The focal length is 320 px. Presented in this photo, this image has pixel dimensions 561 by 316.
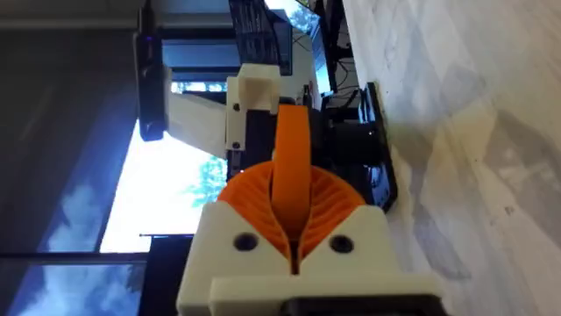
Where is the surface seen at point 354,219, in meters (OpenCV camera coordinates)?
(0.032, 0.030, 0.145)

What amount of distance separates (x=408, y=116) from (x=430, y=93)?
2.41 inches

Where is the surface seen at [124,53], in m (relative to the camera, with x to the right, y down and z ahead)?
(-1.805, -1.121, 3.609)

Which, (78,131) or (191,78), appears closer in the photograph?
(78,131)

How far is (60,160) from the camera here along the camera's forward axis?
9.612ft

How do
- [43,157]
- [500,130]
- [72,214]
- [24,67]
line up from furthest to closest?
1. [24,67]
2. [43,157]
3. [72,214]
4. [500,130]

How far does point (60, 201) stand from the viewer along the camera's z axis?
2742 mm

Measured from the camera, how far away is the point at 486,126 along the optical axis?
0.749 feet

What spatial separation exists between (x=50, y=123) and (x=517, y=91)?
3.80 m

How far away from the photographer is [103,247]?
2.60 metres

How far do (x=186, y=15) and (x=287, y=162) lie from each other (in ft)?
14.05

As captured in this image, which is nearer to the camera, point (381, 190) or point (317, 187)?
point (317, 187)

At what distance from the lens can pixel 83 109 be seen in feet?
10.53

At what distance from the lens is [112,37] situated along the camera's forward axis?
12.205 ft

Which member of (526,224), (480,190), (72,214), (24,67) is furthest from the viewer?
(24,67)

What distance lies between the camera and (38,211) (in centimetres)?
269.4

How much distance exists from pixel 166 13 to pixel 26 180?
7.814 ft

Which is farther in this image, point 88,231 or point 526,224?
point 88,231

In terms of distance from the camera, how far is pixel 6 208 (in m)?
2.70

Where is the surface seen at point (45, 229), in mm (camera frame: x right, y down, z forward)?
(-1961, 625, 2624)

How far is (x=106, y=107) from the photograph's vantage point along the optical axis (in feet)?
10.62

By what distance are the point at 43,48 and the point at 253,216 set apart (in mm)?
4520

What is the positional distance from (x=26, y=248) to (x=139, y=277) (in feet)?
3.14
